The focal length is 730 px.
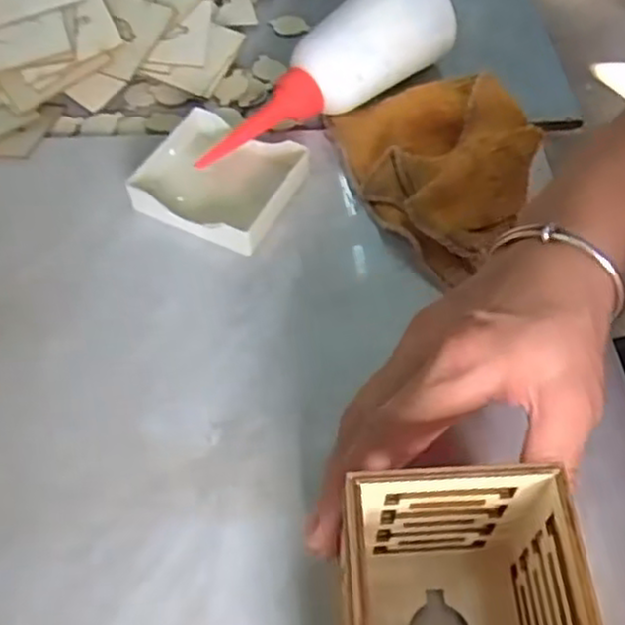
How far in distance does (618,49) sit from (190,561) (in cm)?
163.5

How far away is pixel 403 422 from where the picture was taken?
0.828 feet

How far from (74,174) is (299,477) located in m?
0.222

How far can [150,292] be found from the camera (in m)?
0.369

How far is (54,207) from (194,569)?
0.212 meters

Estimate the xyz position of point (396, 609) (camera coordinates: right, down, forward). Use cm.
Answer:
(3.1, 10.9, 28.0)

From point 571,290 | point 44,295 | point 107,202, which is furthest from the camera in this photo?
point 107,202

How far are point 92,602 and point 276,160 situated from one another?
0.783 ft

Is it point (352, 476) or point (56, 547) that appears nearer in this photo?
point (352, 476)

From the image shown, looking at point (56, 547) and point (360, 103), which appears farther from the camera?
point (360, 103)

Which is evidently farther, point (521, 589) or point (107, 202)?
point (107, 202)

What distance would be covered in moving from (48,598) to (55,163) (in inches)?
9.37

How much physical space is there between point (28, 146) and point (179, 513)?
0.790 ft

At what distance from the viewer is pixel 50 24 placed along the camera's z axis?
0.445 metres

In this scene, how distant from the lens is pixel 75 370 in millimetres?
343

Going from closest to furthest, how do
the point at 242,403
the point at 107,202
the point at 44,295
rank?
the point at 242,403 < the point at 44,295 < the point at 107,202

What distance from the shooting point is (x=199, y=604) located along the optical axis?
11.20 inches

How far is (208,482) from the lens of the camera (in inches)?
12.24

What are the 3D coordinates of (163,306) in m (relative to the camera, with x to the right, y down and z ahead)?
(-0.073, -0.004, 0.364)

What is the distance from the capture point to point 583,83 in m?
1.541

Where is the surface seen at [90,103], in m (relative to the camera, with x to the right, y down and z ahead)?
(-0.139, -0.132, 0.453)

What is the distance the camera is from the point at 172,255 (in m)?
0.390

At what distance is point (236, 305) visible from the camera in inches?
14.32
